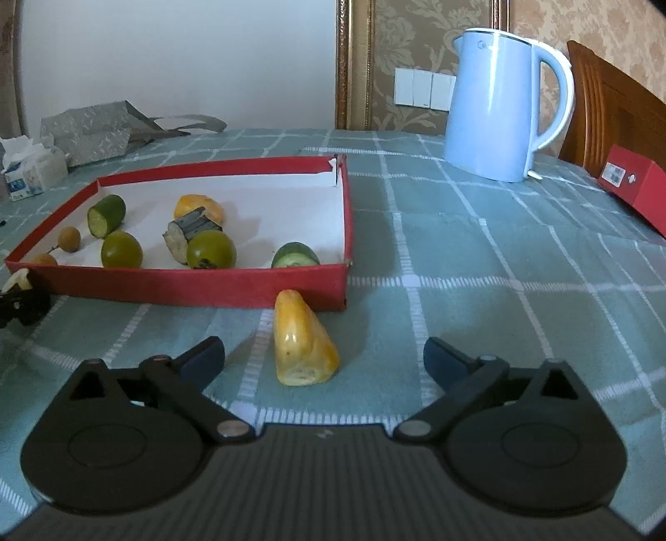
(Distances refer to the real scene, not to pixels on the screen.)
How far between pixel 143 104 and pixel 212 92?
23.3 cm

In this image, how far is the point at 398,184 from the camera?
0.356 metres

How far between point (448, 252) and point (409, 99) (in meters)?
0.534

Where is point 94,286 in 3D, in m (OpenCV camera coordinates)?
(-0.163, 0.016, 0.176)

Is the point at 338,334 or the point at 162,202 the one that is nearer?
the point at 338,334

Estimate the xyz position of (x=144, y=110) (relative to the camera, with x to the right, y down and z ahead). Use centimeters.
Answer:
(-52.9, -45.5, 71.9)

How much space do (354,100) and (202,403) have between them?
69.2 cm

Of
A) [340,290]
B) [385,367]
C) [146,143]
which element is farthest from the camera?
[146,143]

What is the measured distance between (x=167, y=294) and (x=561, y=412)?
201 mm

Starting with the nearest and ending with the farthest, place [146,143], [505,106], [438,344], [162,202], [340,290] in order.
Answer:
[438,344]
[340,290]
[162,202]
[505,106]
[146,143]

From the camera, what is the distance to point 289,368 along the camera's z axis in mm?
134

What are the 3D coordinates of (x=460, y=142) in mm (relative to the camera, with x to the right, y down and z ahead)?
(207, -185, 411)

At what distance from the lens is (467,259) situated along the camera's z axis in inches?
9.15

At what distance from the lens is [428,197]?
33.1 cm

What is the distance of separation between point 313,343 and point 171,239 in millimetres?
139

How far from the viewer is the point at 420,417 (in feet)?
0.200

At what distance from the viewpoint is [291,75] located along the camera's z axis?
677 mm

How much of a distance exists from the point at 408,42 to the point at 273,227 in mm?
587

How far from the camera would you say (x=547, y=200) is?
1.151 ft

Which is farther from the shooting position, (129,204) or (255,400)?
(129,204)

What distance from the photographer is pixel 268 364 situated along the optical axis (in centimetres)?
15.5

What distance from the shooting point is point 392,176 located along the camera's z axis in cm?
37.6

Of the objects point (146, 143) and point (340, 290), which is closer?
point (340, 290)
